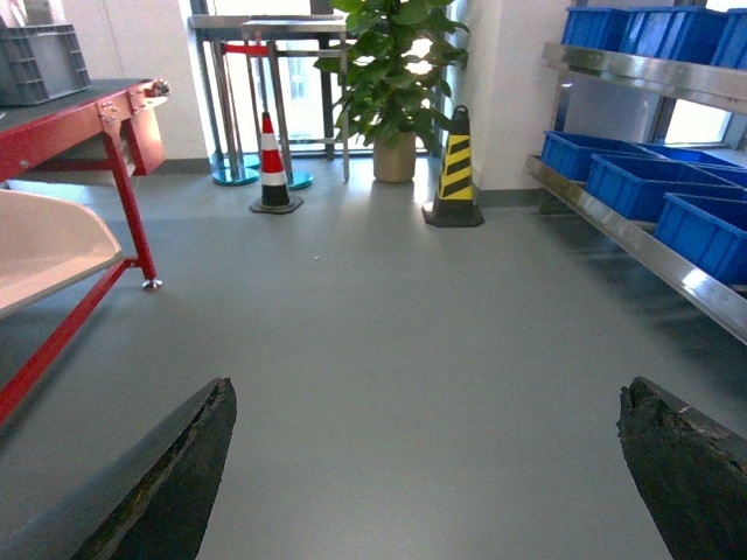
### Tell the distance of the fingers tips to the tray at pixel (47, 245).
A) 90.6 centimetres
B) 28.5 centimetres
C) 50.8 centimetres
B) 28.5 centimetres

